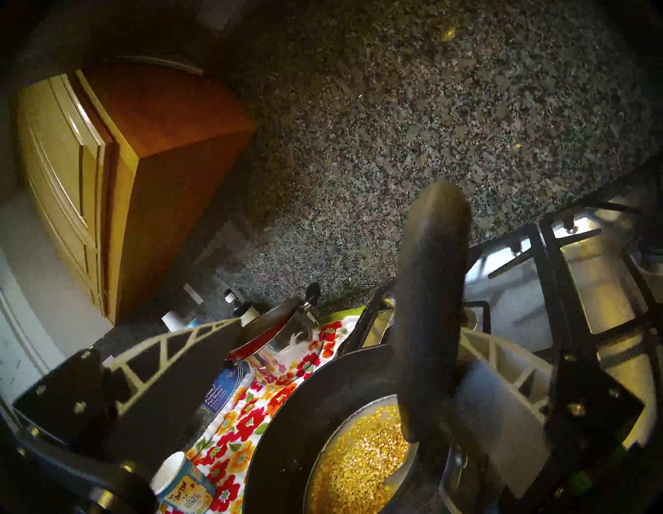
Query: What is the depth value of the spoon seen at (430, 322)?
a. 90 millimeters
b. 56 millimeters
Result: b.
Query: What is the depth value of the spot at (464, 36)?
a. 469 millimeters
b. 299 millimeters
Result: b.
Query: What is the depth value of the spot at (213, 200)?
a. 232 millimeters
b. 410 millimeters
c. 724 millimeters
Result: c.
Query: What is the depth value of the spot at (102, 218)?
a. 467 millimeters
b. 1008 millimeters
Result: a.
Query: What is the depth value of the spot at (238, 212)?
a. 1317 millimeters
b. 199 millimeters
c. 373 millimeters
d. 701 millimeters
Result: d.
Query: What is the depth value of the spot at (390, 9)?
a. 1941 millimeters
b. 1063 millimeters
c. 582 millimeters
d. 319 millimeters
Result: d.
